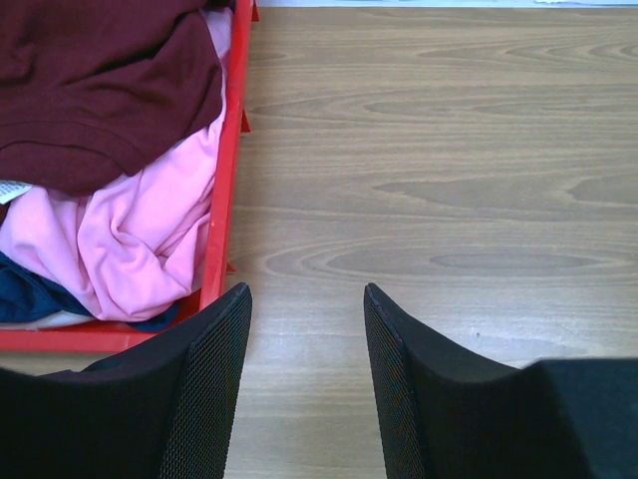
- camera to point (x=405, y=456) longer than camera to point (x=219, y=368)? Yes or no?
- no
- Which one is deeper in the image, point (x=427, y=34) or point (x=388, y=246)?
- point (x=427, y=34)
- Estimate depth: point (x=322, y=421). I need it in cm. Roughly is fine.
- 32 centimeters
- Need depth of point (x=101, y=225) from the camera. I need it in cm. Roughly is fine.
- 28 centimeters
